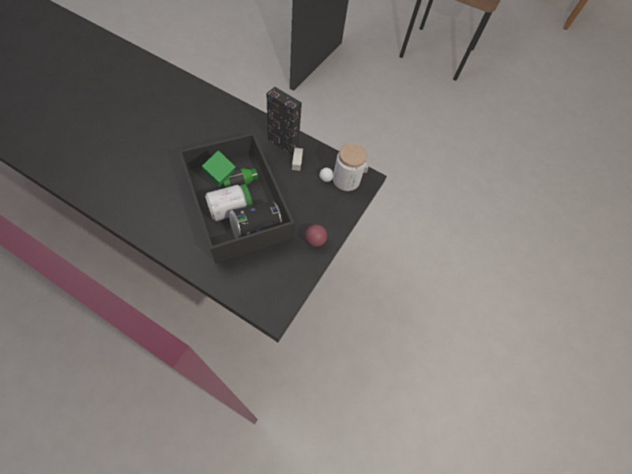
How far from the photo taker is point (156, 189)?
965 mm

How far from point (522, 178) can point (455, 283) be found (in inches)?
31.66

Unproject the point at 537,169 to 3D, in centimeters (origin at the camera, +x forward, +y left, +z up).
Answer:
(205.0, -123.4, 37.6)

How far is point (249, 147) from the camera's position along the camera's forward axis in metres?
1.021

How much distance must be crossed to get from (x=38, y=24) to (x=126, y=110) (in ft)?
1.739

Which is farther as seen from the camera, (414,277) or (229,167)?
(414,277)

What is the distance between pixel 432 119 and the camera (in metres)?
2.166

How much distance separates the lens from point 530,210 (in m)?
1.905

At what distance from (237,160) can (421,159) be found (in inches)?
50.26

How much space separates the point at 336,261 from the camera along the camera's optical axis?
5.449ft

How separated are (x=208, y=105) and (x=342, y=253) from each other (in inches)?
33.87

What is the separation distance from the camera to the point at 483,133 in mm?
2148

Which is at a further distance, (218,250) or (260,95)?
(260,95)

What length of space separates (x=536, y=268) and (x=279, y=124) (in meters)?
1.437

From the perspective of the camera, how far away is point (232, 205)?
0.890 meters

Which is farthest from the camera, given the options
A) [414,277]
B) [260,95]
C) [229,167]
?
[260,95]

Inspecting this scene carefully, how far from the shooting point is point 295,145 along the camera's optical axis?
3.452ft

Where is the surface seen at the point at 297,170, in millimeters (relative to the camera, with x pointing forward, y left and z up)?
(1038, 52, 188)

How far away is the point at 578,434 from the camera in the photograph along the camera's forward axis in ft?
4.601

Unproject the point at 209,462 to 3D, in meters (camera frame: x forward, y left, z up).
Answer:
(1.252, 0.361, -0.767)

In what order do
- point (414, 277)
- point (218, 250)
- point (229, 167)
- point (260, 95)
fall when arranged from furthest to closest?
point (260, 95)
point (414, 277)
point (229, 167)
point (218, 250)

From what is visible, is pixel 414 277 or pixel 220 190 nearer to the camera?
pixel 220 190

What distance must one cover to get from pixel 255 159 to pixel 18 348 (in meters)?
1.176
